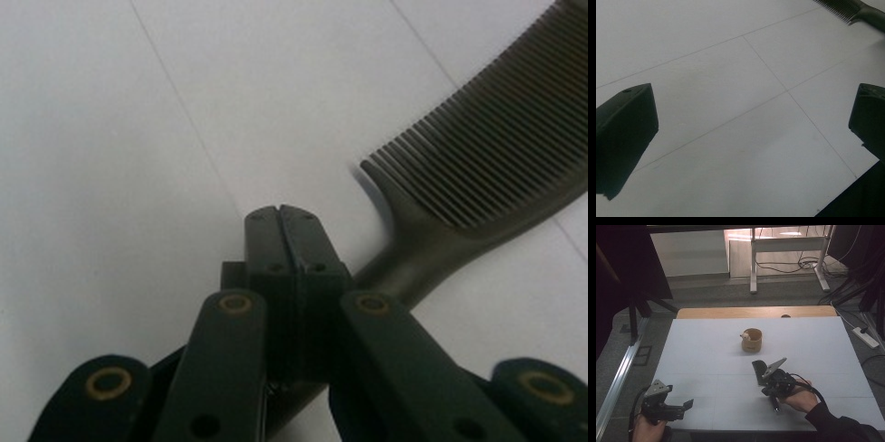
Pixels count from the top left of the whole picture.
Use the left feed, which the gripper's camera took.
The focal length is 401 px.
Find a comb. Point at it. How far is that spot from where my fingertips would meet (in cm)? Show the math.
Where the fingertips would meet: pixel (273, 243), depth ≈ 11.2 cm
Comb: pixel (496, 146), depth ≈ 13.1 cm
Ahead = object depth - fingertip depth = 13.1 - 11.2 = 1.9 cm
Right of the fingertips ≈ 7.6 cm
Down from the fingertips ≈ -3.1 cm
Total distance = √(ahead² + right² + down²) = √(1.9² + 7.6² + (-3.1)²) = 8.4 cm
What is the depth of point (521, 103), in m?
0.14
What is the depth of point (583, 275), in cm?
12.6
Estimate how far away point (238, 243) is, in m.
0.14
